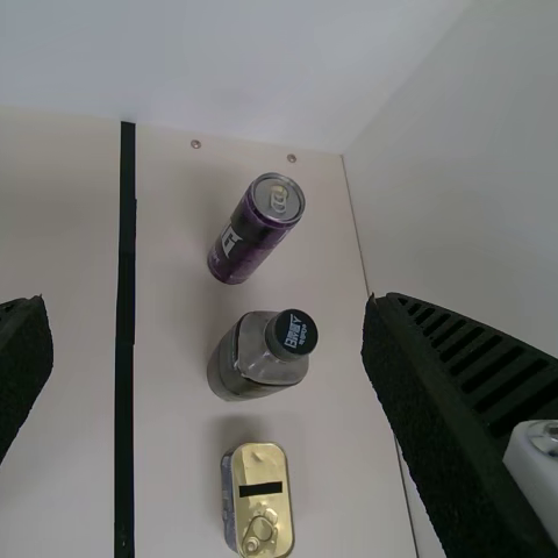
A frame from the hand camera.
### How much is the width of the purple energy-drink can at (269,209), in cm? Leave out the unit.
5.3

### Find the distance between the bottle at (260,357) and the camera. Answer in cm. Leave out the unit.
37.8

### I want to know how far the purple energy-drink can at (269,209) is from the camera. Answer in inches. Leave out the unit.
16.5

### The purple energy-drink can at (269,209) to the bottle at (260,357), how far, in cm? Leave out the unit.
13.4

